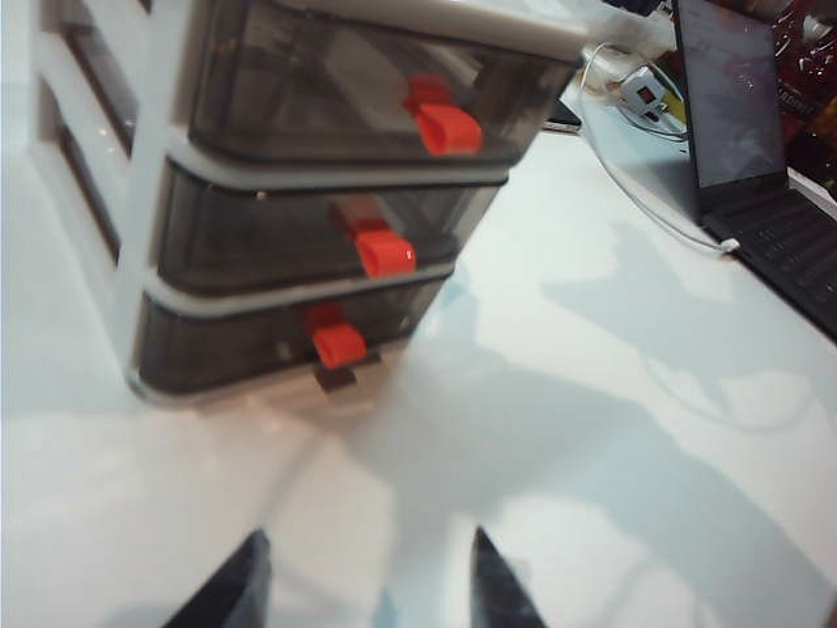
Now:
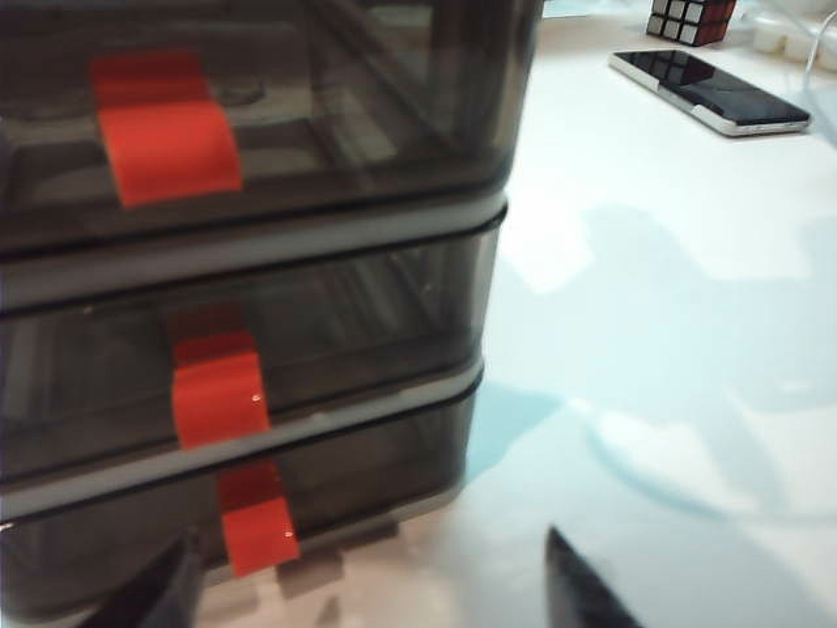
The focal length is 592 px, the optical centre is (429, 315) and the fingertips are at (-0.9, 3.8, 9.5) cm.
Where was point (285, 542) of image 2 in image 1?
[360, 347]
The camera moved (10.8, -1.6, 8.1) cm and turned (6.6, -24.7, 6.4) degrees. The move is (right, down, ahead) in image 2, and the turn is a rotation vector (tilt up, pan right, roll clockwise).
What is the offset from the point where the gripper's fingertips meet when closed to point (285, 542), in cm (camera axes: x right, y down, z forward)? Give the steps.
Same point in image 1: (360, 347)
Lens distortion: small
With the camera's turn undone = (360, 347) rotated by (-6.6, 24.7, -6.4) degrees = (631, 413)
Shift in x = 631 − 285 = 346 px
Pixels from centre = 631 − 429 = 202 px
Depth = (focal length × move right − pixels from centre × move ahead) / shift = (592 × 10.8 − 202 × 8.1) / 346 = (6393.6 − 1636.2) / 346 = 4757.4 / 346 = 13.7 cm
Right of the camera = (x − centre x) × depth / focal length = (285 − 429) × 13.7 / 592 = -3.3 cm
Down from the camera = (y − centre y) × depth / focal length = (542 − 315) × 13.7 / 592 = 5.3 cm
Offset = (right, down, depth) − fingertips = (-3.3, 5.3, 13.7) − (-0.9, 3.8, 9.5) = (-2.4, 1.5, 4.2) cm
Between the fingers? no
